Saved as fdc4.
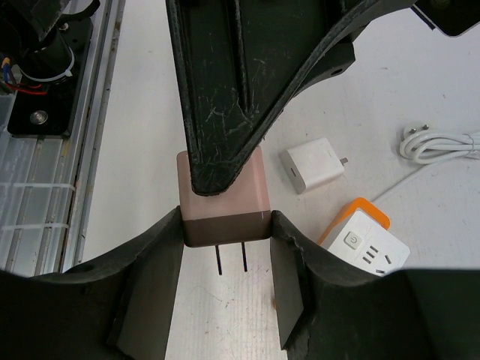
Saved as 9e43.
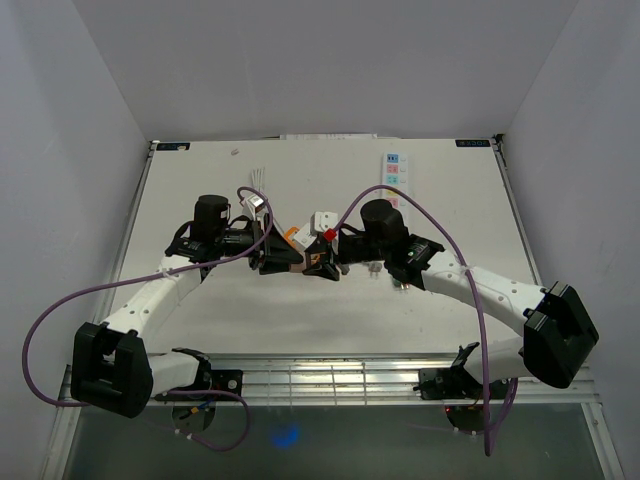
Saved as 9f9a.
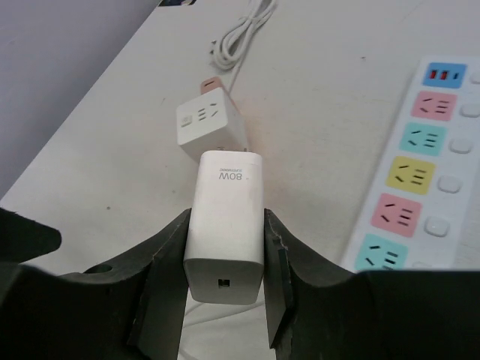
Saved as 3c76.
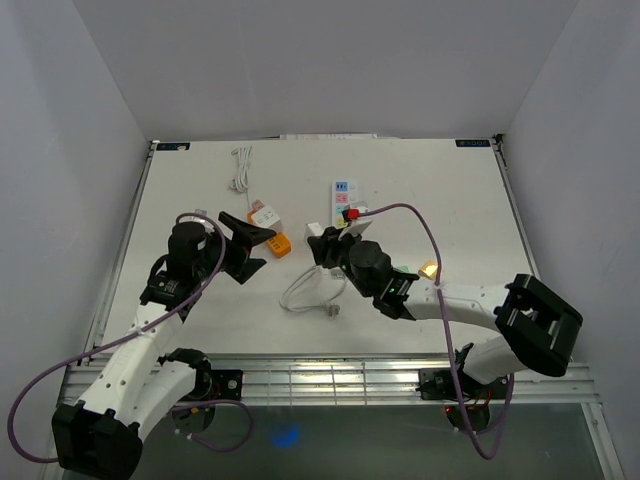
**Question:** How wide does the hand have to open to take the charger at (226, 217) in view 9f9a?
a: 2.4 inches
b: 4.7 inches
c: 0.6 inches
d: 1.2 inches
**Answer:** d

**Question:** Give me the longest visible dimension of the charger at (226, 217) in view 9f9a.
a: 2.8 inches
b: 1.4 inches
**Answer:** a

